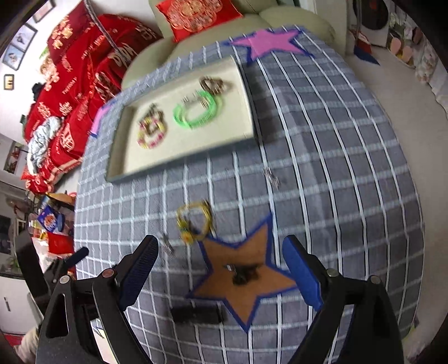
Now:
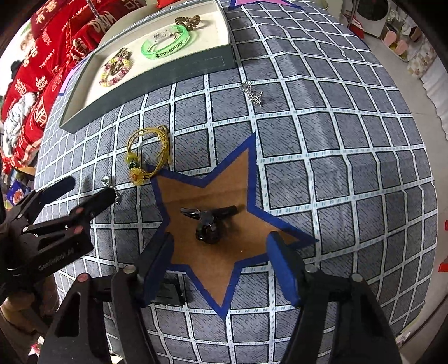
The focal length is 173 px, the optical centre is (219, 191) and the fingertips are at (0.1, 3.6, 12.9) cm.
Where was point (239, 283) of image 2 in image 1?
[259, 309]
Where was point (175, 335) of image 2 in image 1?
[211, 345]
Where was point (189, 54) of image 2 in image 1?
[222, 143]
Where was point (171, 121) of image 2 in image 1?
[210, 196]
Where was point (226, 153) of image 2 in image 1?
[252, 224]
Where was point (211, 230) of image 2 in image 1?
[241, 275]
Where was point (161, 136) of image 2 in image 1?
[205, 210]
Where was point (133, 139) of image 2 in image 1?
[182, 209]
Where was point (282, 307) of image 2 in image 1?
[286, 325]
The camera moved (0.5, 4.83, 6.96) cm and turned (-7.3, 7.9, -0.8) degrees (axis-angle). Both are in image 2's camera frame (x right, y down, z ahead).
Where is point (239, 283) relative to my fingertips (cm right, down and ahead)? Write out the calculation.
Same point in image 1: (259, 309)
Lens distortion: too large to triangulate
Depth: about 12.5 cm
Right of the camera: about 1.6 cm
Down from the camera: about 7.5 cm
Offset = (right, down, depth) - fingertips = (1.6, 7.5, 12.5) - (0.1, 3.6, 12.9) = (1.5, 3.9, -0.4) cm
Between the fingers? no
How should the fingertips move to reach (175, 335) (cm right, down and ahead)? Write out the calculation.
Same point in image 1: (211, 345)
Lens distortion: too large to triangulate
Depth: about 12.9 cm
Right of the camera: about -4.6 cm
Down from the camera: about 15.0 cm
Offset = (right, down, depth) - fingertips = (-4.6, 15.0, 12.9) - (0.1, 3.6, 12.9) = (-4.7, 11.4, 0.0) cm
Between the fingers? no
